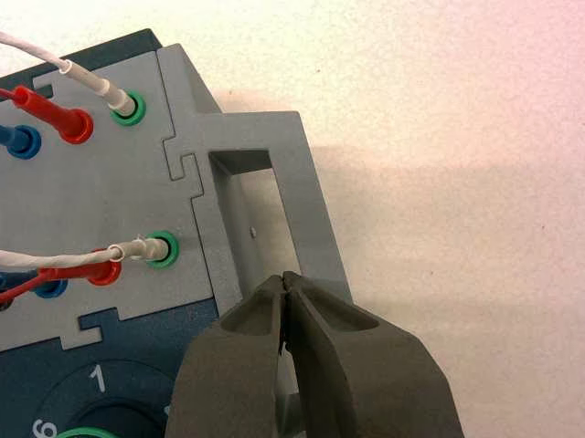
Say which is more distant from the camera: the point at [574, 70] or the grey handle at [297, 197].
(A) the grey handle at [297, 197]
(B) the point at [574, 70]
Answer: B
Say which is more distant from the camera: the point at [554, 36] or the grey socket panel at [63, 205].
(A) the point at [554, 36]
(B) the grey socket panel at [63, 205]
Answer: A
Say which is more distant from the camera: the point at [212, 101] or the point at [313, 123].
(A) the point at [313, 123]
(B) the point at [212, 101]
Answer: A
Say which is more distant from the camera: the point at [142, 140] or the point at [330, 22].
(A) the point at [142, 140]
(B) the point at [330, 22]
Answer: B
From the viewpoint of this shot, is the point at [244, 352] under 200 millimetres away?
(A) Yes
(B) No
Answer: A
I'd like to know the distance between the point at [330, 22] and the grey handle at [297, 197].
(A) 69 millimetres
(B) 149 millimetres
Answer: B
